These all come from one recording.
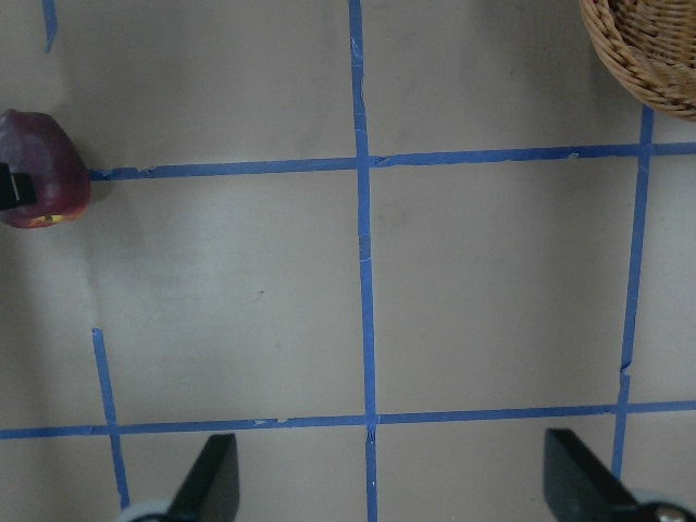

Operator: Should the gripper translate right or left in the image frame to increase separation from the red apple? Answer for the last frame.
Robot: right
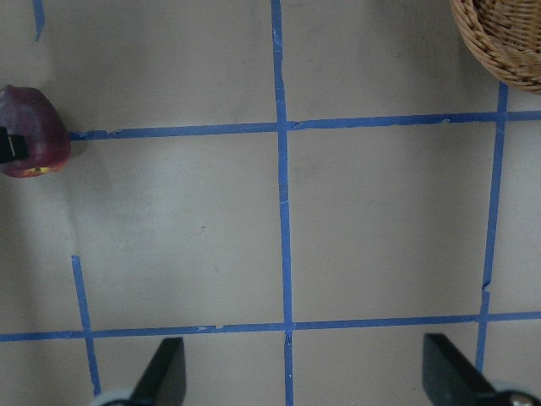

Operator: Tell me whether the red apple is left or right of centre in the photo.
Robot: left
